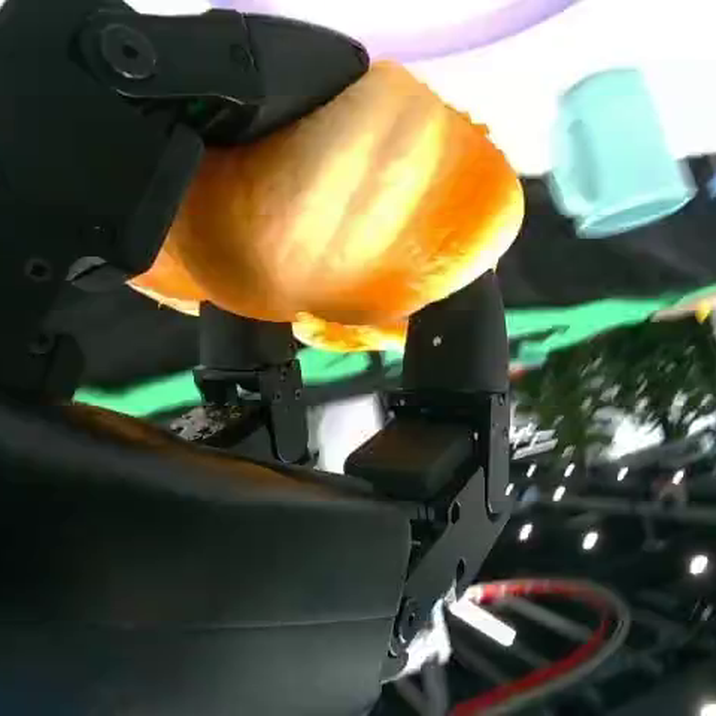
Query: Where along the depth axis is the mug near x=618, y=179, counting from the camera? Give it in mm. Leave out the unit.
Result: 404
